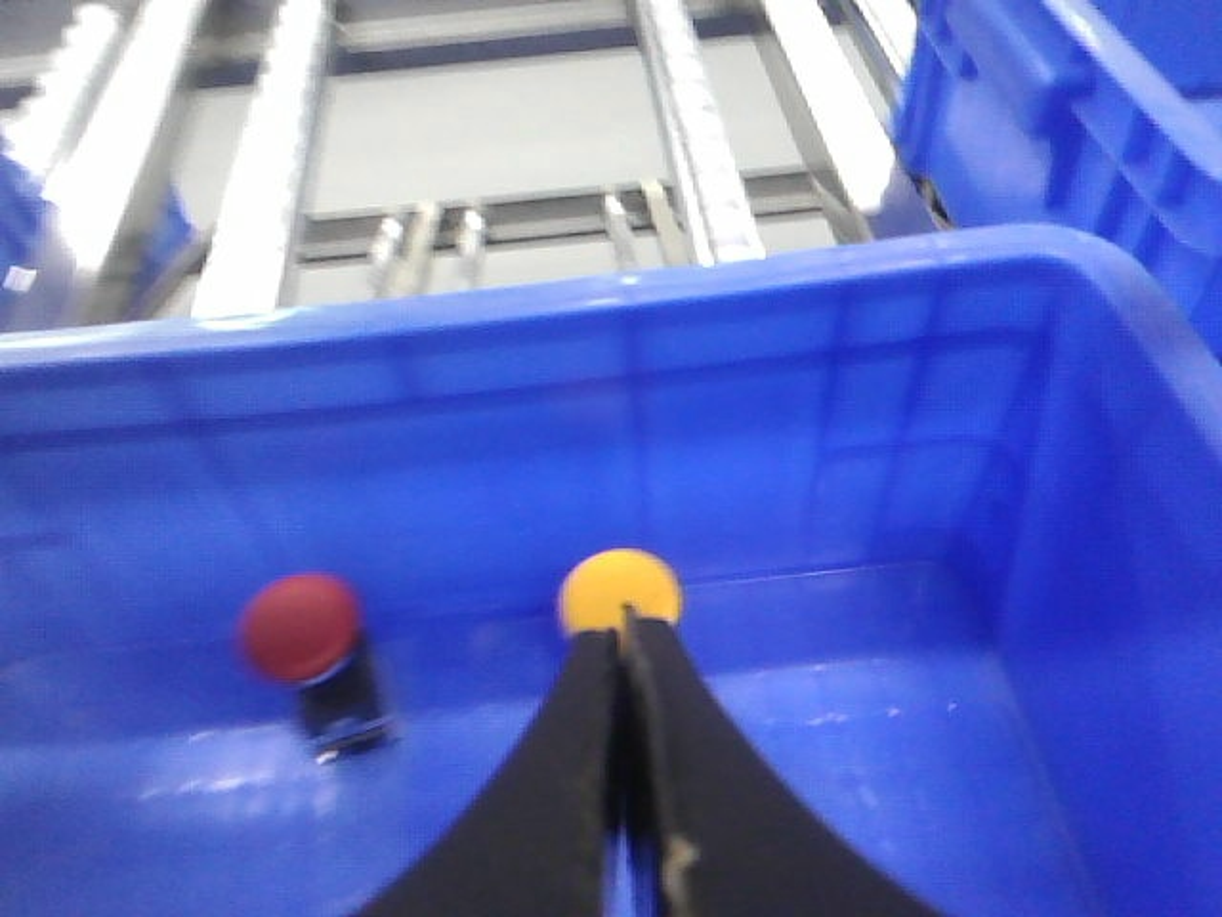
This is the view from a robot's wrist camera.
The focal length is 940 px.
Horizontally in the image, the red button is, relative to the blue crate at (919,463), to the left.
Along the image's vertical axis, the blue crate at (919,463) is displaced from the red button in this direction: up.
